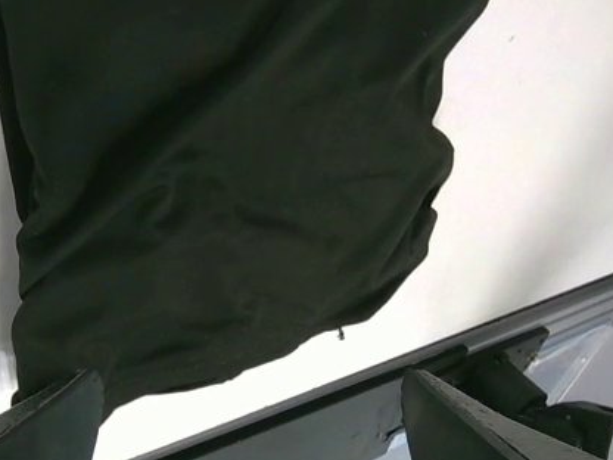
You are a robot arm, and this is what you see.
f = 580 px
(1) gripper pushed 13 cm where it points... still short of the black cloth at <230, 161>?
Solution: No.
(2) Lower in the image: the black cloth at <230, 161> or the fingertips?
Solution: The fingertips.
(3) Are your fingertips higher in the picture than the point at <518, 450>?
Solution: Yes.
